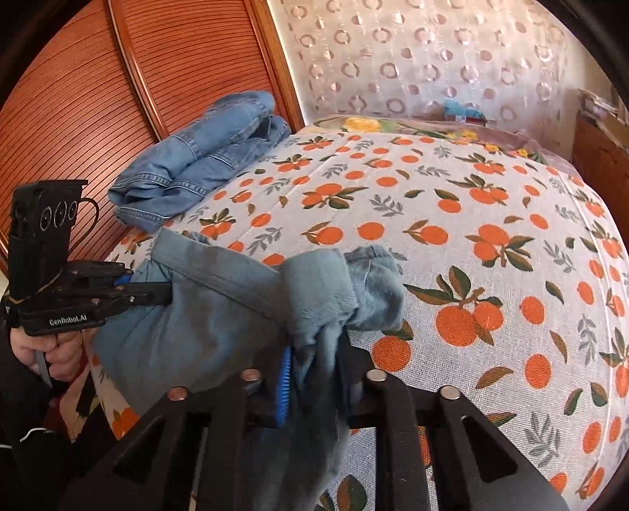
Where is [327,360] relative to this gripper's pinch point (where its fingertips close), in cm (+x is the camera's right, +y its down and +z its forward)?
(0.5, 0.1, -3.4)

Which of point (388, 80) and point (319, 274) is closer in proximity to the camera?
point (319, 274)

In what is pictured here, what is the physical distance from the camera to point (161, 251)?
177 mm

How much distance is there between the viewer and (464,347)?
11.1 cm

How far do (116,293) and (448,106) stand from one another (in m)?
2.078

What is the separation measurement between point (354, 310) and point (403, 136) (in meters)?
0.300

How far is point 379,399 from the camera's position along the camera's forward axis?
6.9 centimetres

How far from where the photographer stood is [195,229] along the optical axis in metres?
0.263

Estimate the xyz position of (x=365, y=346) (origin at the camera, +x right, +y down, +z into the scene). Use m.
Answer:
(0.029, 0.043, 0.128)

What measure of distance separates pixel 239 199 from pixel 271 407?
10.27 inches

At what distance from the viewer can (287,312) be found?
0.105 m

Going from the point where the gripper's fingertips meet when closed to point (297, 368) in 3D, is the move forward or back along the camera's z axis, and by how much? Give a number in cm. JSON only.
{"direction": "back", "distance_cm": 3.1}

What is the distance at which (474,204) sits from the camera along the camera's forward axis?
0.180m

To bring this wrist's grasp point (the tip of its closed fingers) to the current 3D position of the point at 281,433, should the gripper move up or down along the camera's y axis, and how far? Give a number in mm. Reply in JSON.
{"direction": "down", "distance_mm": 37}

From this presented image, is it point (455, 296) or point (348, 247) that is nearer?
point (455, 296)

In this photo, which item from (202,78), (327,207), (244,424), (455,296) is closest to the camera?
(244,424)

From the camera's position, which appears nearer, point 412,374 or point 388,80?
point 412,374

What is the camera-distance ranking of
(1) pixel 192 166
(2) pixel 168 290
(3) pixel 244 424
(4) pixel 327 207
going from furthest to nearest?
(1) pixel 192 166, (4) pixel 327 207, (2) pixel 168 290, (3) pixel 244 424

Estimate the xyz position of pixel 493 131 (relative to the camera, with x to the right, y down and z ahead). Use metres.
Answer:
(0.903, -0.682, 0.819)

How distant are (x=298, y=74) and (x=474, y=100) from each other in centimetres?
150.4

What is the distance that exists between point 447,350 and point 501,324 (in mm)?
41

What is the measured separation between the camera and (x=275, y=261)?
0.191 meters

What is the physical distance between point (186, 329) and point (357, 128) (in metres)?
1.180

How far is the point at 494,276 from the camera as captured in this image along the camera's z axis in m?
0.132

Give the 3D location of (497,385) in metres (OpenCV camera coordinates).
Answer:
(0.098, 0.062, 0.090)

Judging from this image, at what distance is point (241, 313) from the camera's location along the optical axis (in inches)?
5.82

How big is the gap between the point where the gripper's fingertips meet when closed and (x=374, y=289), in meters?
0.040
